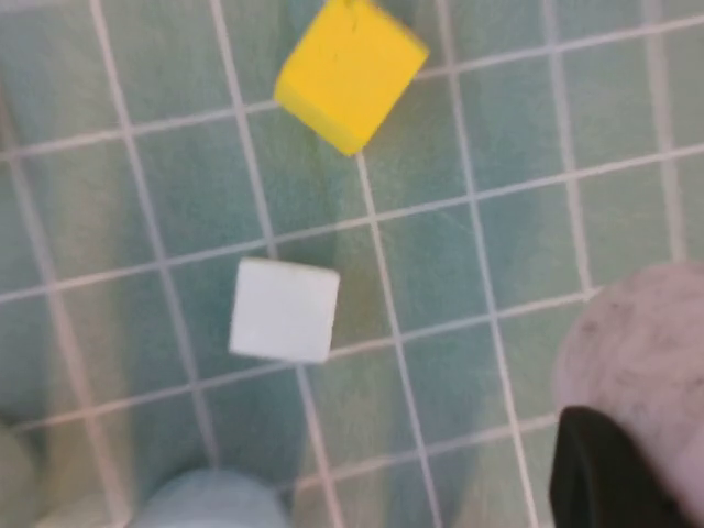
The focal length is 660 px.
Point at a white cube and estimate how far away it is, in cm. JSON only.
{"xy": [284, 299], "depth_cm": 21.8}
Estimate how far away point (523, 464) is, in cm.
27.0
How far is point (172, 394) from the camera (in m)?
0.25
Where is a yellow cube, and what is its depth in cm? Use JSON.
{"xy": [355, 61], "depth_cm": 20.2}
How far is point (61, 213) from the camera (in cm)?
23.5
